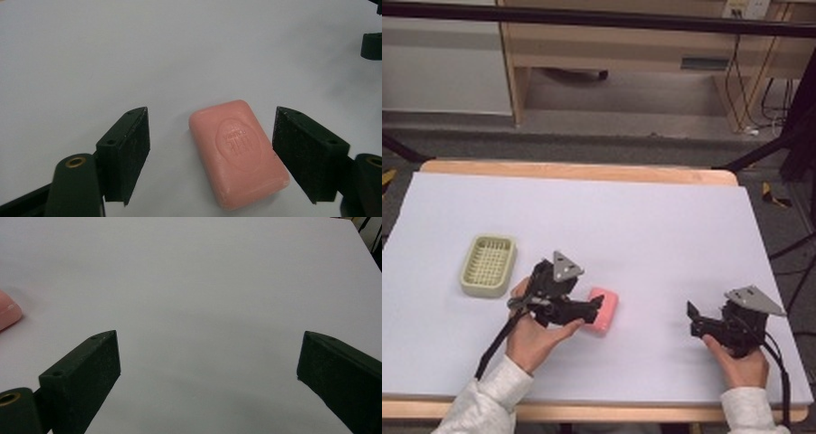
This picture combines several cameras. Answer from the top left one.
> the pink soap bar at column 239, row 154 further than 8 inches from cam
no
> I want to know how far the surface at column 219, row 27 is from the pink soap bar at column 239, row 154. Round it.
7 inches
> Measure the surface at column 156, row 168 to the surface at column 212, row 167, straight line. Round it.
2 inches
